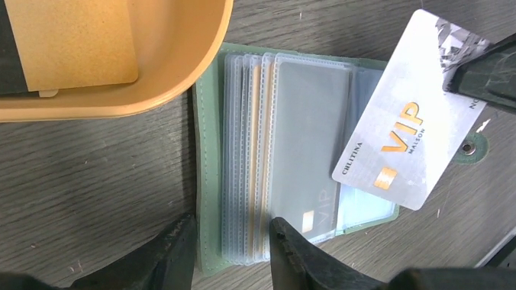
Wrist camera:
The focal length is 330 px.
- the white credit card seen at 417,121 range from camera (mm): 158
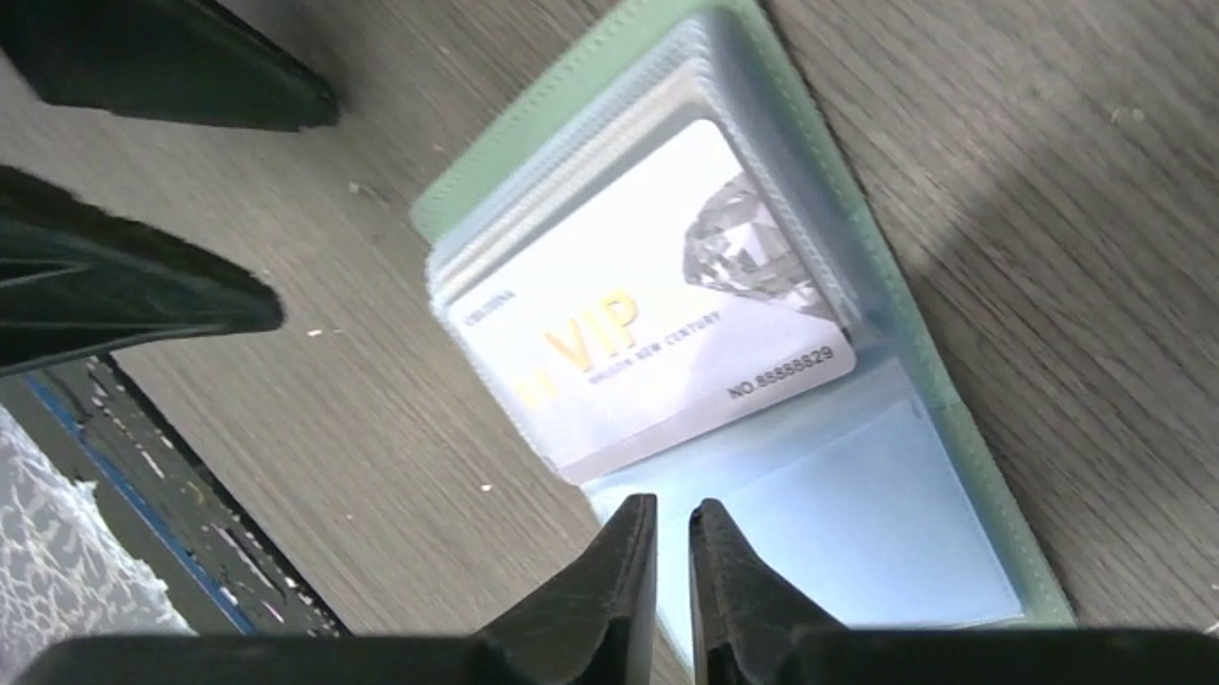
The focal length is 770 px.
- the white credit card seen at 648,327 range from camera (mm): 159
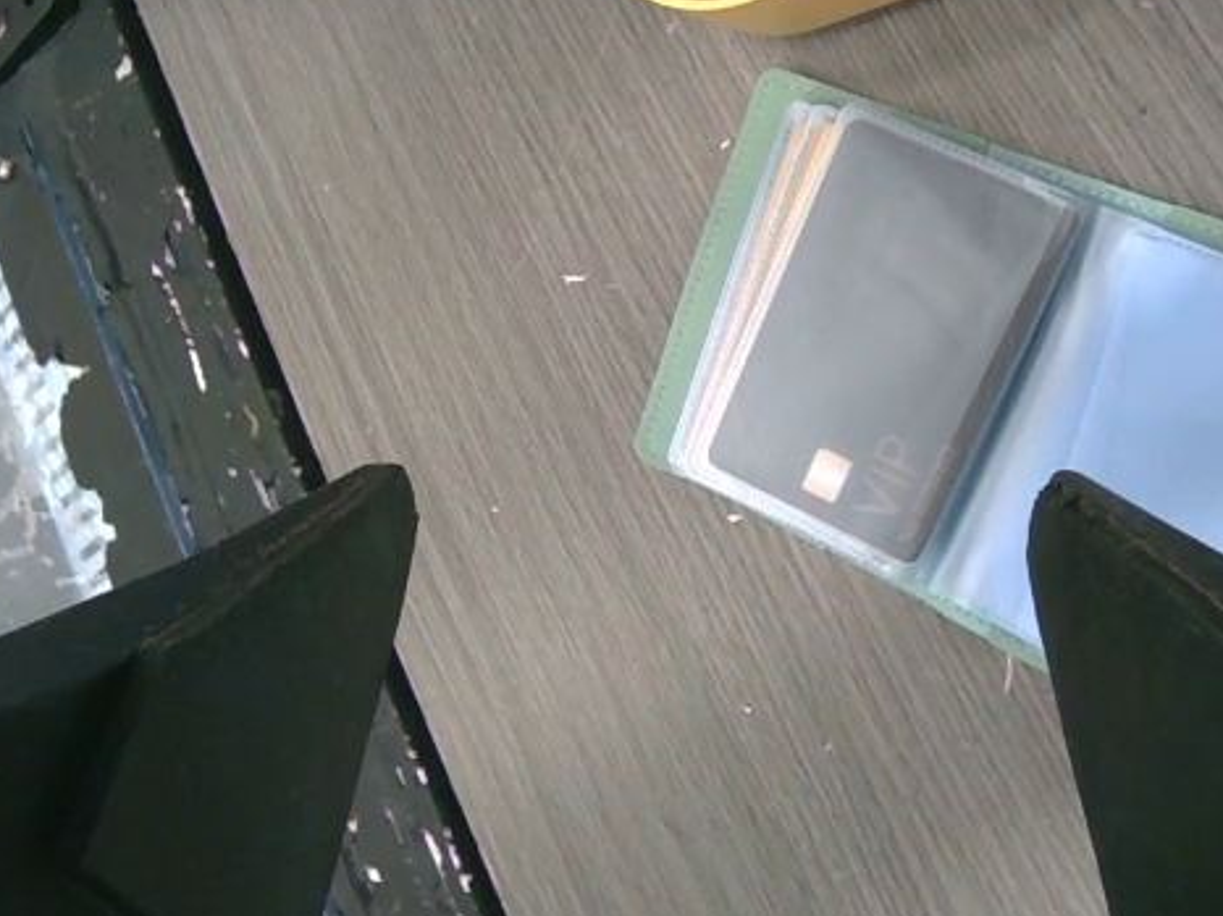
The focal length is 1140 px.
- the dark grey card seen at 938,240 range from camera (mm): 241
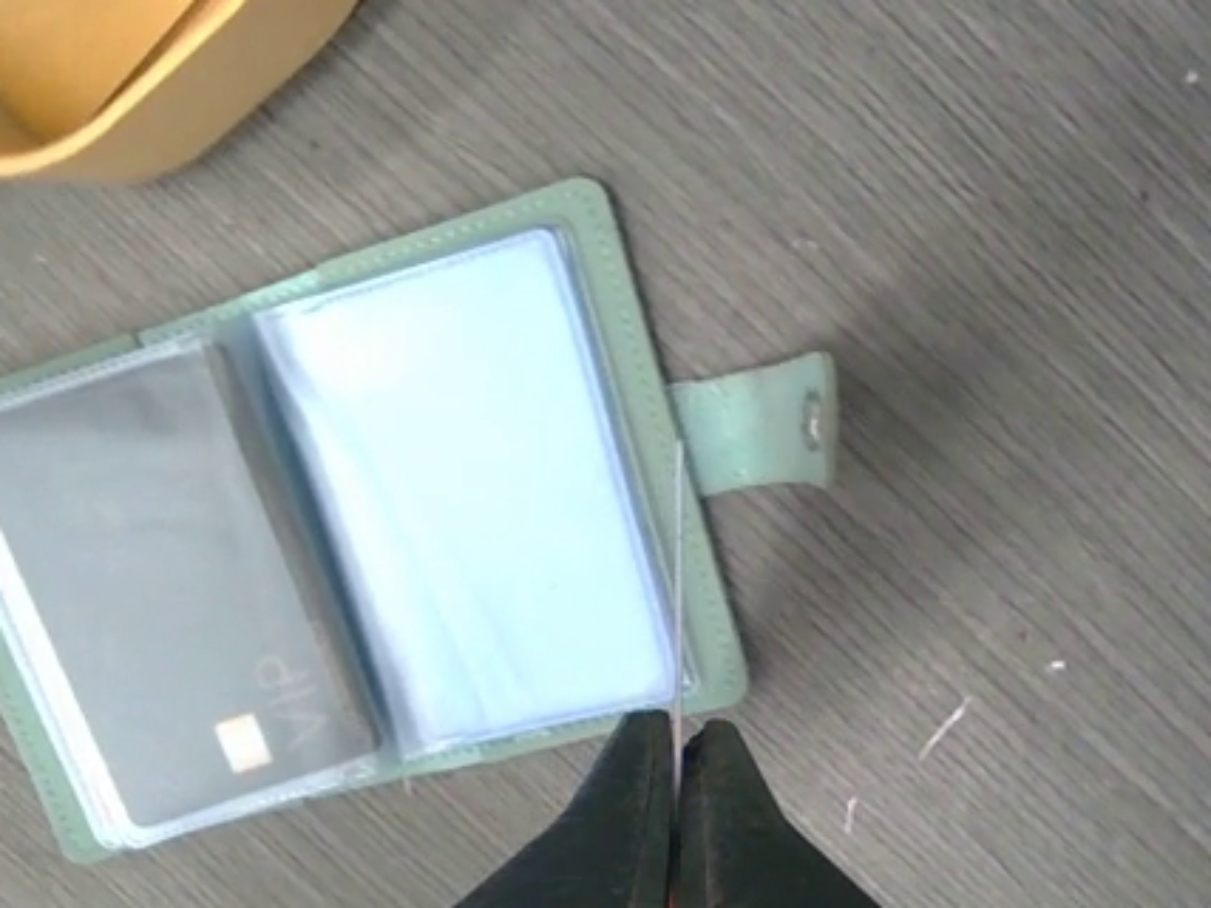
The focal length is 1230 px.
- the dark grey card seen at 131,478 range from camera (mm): 233
